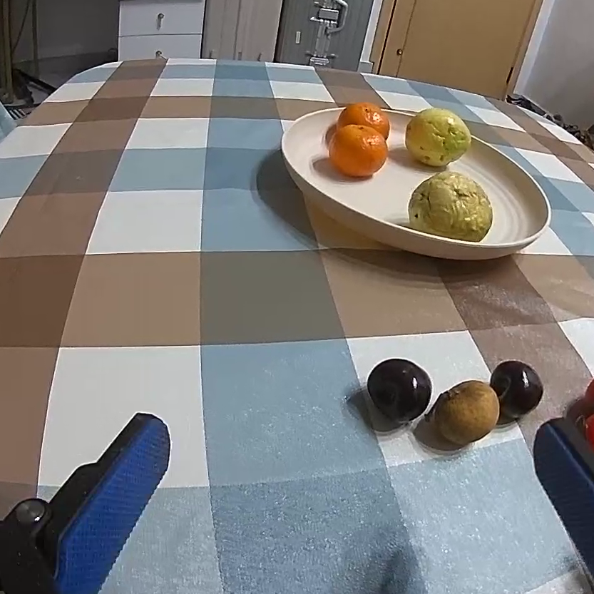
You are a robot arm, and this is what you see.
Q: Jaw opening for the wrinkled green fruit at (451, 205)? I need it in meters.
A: About 0.055 meters.
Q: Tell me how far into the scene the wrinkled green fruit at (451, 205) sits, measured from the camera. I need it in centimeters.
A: About 27.4 centimeters.
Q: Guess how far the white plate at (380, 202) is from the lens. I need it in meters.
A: About 0.345 meters.
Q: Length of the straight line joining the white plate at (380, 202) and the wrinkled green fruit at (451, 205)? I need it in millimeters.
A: About 84 millimeters.
